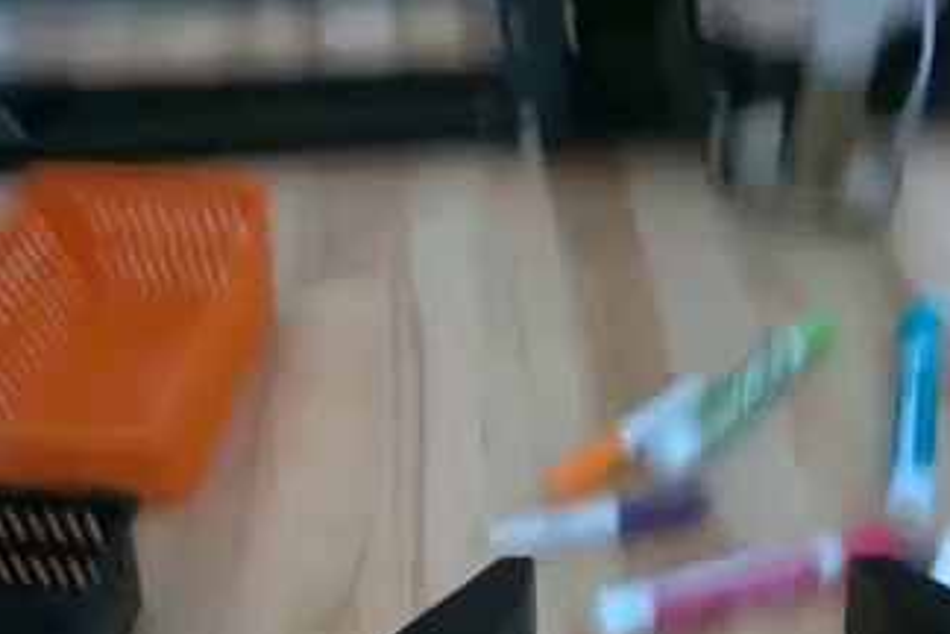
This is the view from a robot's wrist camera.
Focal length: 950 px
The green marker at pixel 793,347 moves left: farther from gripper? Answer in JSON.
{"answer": false}
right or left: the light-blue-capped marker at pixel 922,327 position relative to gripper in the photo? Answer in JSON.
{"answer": "right"}
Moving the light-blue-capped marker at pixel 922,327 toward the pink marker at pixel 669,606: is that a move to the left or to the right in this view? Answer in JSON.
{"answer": "left"}
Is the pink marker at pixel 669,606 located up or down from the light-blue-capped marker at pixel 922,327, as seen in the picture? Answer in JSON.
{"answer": "down"}
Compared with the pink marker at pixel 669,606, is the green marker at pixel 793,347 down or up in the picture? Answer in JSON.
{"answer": "up"}
